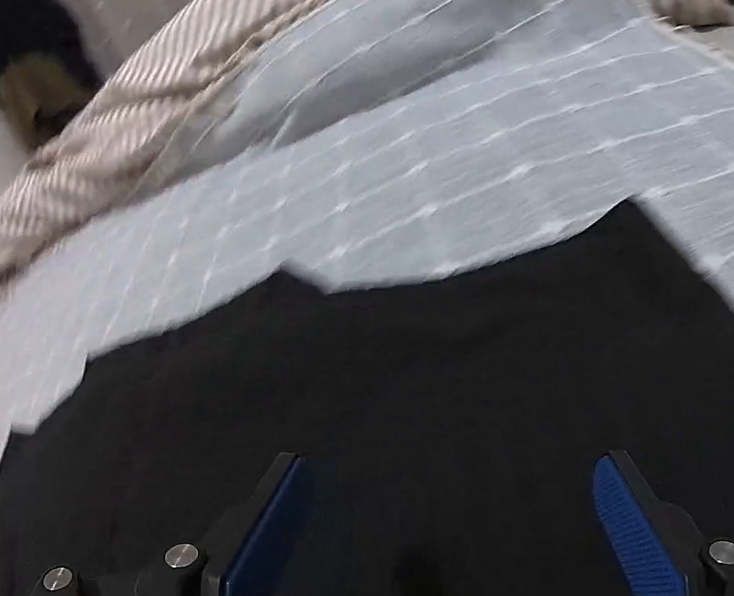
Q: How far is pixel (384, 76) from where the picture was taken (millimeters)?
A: 512 mm
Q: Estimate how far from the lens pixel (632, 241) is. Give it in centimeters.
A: 20.3 cm
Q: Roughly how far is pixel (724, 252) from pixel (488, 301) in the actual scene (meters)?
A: 0.132 m
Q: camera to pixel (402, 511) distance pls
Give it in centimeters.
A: 16.4 cm
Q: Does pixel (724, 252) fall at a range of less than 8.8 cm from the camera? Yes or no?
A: no
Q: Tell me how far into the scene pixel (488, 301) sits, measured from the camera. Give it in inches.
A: 9.0 in
